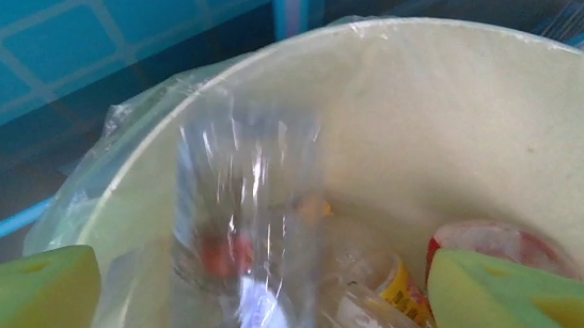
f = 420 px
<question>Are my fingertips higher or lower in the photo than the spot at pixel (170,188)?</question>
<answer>Lower.</answer>
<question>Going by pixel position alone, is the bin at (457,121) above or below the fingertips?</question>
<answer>Above.</answer>
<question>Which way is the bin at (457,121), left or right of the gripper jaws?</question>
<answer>Right.</answer>
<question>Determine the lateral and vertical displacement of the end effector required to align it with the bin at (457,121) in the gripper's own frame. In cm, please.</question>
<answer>10.1 cm right / 2.7 cm down.</answer>
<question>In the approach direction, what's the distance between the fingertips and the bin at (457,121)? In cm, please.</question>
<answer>12.5 cm.</answer>
